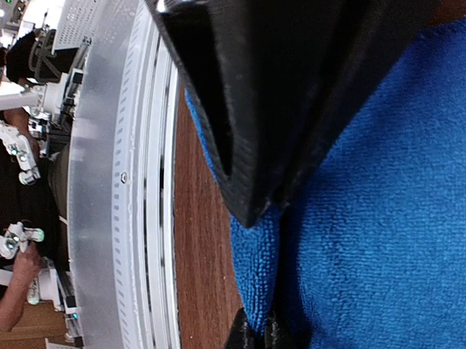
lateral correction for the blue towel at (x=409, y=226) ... right
